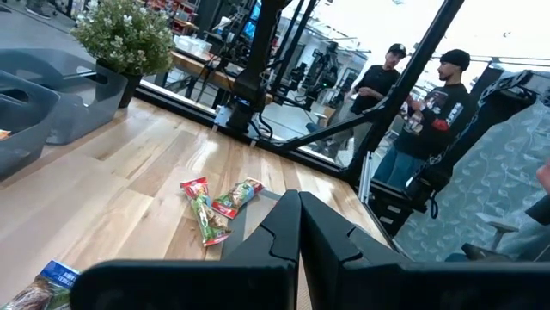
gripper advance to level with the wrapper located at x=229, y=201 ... 11.3 inches
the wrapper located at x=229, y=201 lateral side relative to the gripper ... left
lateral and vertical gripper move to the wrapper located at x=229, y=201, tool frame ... left 3.4 inches and down 6.2 inches
